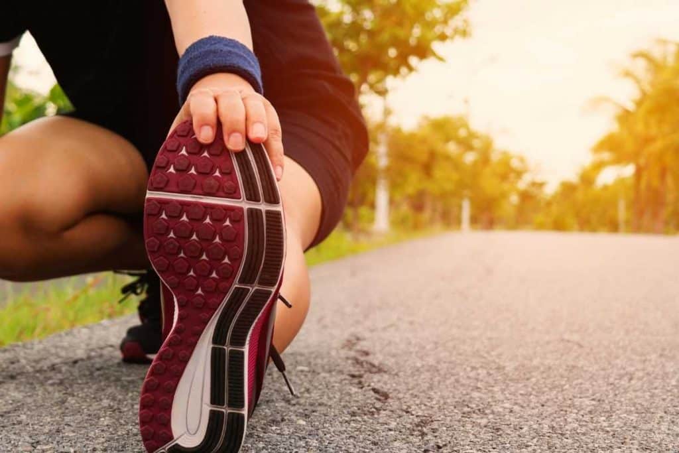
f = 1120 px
What's the end-to-end length of the blue wristband? Measure in m. Roughly is fine.
0.07
